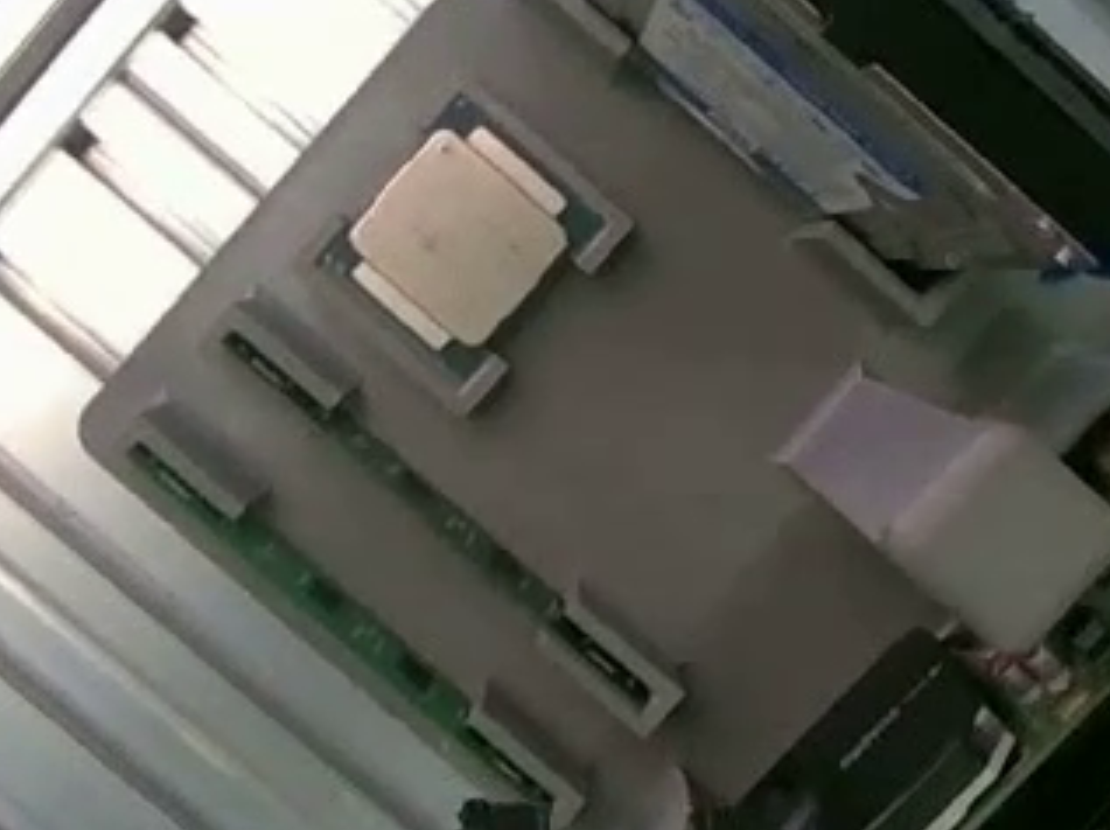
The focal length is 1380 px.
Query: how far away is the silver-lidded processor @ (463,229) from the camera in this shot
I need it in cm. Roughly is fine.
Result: 34 centimetres
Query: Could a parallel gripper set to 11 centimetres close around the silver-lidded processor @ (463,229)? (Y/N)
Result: Y
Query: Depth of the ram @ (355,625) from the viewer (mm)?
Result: 344 millimetres
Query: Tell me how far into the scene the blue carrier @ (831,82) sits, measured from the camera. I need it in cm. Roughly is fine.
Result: 22 centimetres
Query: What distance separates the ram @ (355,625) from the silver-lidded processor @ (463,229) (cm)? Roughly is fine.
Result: 10 centimetres
